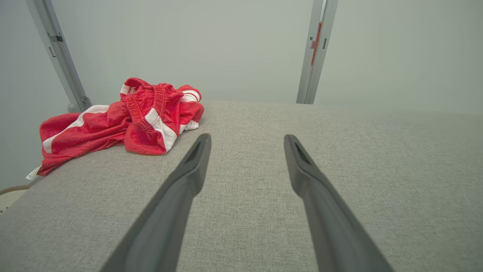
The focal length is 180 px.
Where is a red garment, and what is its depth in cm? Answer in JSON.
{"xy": [143, 122], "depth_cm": 26.7}
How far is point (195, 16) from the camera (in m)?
0.658
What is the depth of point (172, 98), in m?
0.332
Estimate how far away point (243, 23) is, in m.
0.660
